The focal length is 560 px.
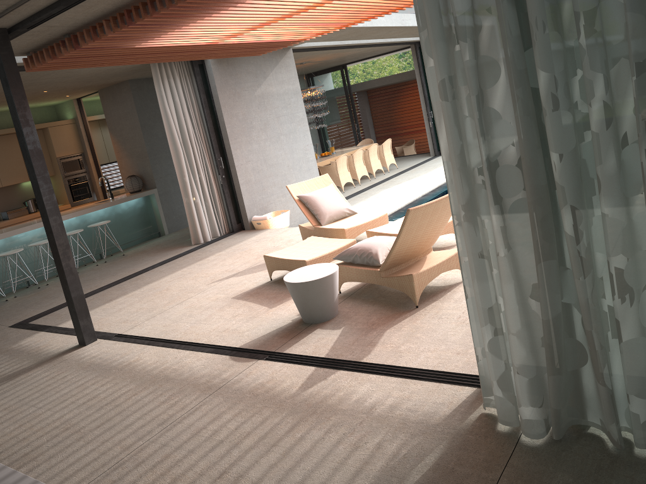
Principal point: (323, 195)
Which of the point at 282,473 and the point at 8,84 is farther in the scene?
the point at 8,84

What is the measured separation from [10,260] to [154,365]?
5.32 meters

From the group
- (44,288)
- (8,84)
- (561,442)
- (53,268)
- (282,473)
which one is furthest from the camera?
(53,268)

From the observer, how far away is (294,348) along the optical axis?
4.20 metres

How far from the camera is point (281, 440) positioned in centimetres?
300

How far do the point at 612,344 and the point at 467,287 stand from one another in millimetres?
667

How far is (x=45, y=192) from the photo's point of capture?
16.5ft

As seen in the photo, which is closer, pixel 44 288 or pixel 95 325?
pixel 95 325

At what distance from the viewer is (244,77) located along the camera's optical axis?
31.2 feet

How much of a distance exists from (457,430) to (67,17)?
4594 millimetres

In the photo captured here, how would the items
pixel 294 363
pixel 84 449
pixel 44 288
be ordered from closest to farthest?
1. pixel 84 449
2. pixel 294 363
3. pixel 44 288

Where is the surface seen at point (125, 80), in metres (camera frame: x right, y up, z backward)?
(-3.60, 2.10, -10.19)

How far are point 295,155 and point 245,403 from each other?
7.25m

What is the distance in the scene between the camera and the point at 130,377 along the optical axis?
4.28 m

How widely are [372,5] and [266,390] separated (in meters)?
4.81

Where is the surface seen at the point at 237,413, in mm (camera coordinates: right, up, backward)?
(-519, -1327, -3382)

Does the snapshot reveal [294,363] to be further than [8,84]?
No

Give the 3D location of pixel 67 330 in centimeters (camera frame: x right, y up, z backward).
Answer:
(-267, -142, -583)

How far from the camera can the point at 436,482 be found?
2430 millimetres

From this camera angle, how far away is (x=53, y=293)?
767 centimetres

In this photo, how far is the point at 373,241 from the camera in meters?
5.02

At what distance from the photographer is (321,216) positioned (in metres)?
7.05

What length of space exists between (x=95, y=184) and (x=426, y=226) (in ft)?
29.5
